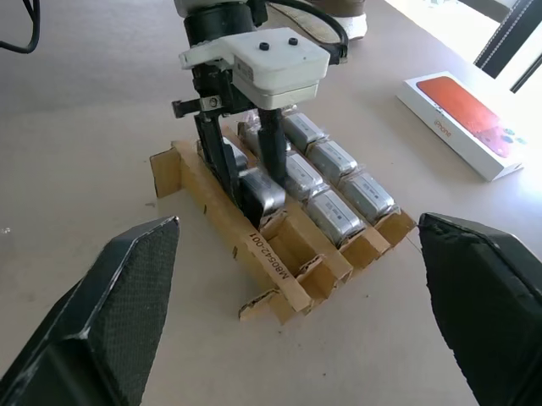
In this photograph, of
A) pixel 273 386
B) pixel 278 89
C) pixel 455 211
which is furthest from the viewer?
pixel 455 211

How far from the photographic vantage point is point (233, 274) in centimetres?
27.9

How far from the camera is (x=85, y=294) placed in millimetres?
61

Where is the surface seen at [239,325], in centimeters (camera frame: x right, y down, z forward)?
(-2.1, 9.3, 25.3)

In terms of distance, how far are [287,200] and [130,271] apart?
222mm

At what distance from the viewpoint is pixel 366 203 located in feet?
0.96

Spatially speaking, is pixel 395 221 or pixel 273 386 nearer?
pixel 273 386

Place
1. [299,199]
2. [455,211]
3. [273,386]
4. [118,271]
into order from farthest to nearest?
[455,211] → [299,199] → [273,386] → [118,271]

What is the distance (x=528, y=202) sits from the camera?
1.287 feet

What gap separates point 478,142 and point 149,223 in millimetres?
425

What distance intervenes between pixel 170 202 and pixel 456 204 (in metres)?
0.31

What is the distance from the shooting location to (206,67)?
0.726 ft

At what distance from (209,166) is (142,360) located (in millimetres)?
219

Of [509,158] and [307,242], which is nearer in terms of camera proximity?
[307,242]

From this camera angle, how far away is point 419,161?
1.342ft

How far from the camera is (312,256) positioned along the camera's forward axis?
26.6 centimetres

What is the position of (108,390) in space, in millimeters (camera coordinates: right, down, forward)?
(-29, 35, 61)

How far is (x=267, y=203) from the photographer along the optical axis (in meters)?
0.26

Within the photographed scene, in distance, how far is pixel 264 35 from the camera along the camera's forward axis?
199 mm

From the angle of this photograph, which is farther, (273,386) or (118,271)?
(273,386)

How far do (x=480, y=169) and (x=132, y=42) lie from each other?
0.48 m

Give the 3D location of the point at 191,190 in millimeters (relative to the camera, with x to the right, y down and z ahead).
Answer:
(-68, -10, 304)

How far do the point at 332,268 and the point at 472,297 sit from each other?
0.612 feet
